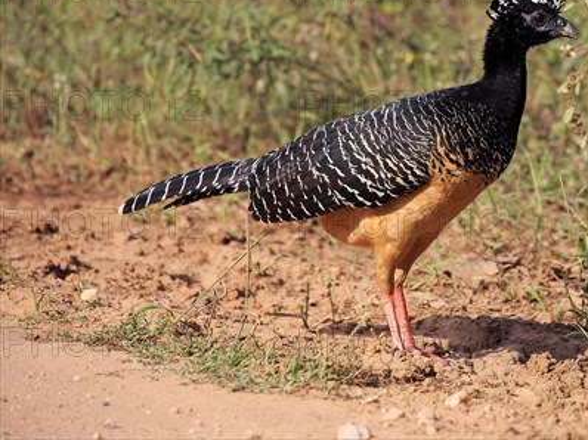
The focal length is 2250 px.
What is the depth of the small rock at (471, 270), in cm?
1417.6
